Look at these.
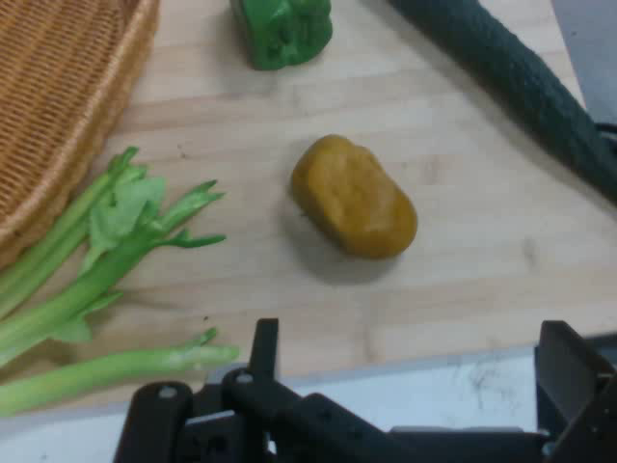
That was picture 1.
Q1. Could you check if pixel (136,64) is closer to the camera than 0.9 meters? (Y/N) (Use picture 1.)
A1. Y

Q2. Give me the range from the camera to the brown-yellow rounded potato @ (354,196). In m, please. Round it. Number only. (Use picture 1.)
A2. 0.37

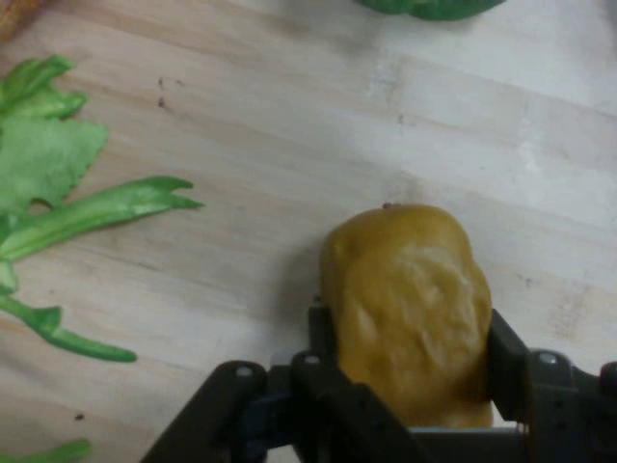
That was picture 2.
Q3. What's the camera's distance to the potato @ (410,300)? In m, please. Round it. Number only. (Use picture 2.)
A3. 0.16

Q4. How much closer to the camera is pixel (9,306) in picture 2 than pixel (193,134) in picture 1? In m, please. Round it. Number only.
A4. 0.27

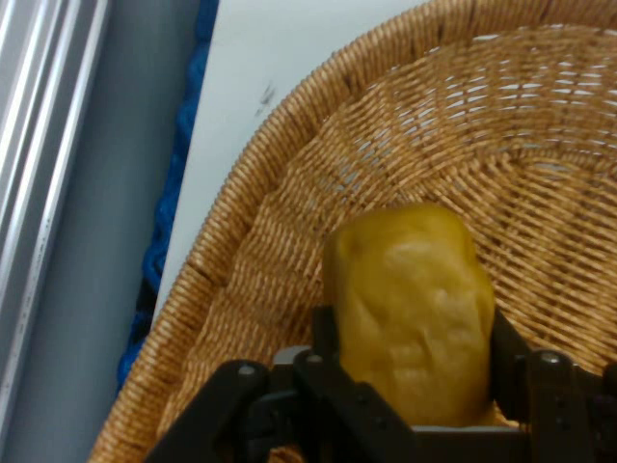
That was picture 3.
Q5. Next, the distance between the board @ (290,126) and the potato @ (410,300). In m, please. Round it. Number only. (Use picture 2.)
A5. 0.10

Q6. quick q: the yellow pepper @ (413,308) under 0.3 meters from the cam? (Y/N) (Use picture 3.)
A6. Y

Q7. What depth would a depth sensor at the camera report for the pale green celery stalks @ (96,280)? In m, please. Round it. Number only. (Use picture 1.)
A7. 0.35

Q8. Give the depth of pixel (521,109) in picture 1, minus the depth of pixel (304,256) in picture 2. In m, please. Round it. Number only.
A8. 0.20

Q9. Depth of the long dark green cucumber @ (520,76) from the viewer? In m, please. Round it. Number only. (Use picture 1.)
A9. 0.42

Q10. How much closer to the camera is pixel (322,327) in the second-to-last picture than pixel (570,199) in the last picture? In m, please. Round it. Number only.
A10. 0.10

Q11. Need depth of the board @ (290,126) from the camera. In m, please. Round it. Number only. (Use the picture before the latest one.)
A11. 0.23

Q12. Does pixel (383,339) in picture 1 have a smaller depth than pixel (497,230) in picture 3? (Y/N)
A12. N

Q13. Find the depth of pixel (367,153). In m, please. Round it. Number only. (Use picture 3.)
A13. 0.27

